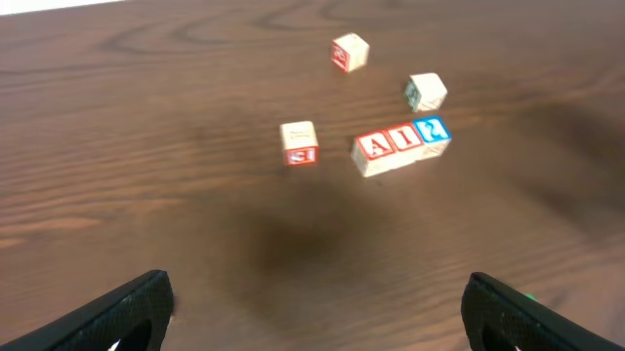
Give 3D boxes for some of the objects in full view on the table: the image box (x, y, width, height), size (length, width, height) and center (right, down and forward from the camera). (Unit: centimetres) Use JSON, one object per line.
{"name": "white letter cube", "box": [352, 130, 45, 47], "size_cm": [3.3, 3.2, 3.0], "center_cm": [5.9, -1.9, 31.0]}
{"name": "white letter cube", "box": [280, 121, 38, 45], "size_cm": [3.2, 3.1, 3.1], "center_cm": [-1.3, -2.9, 31.3]}
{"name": "white letter cube", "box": [386, 123, 40, 46], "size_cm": [3.2, 3.1, 3.0], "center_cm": [8.9, -2.8, 31.7]}
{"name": "white letter cube", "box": [412, 116, 40, 44], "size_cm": [3.1, 2.9, 3.1], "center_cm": [11.7, -3.6, 32.3]}
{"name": "white letter cube", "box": [405, 73, 42, 39], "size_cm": [3.4, 3.0, 3.1], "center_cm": [12.5, -9.1, 35.6]}

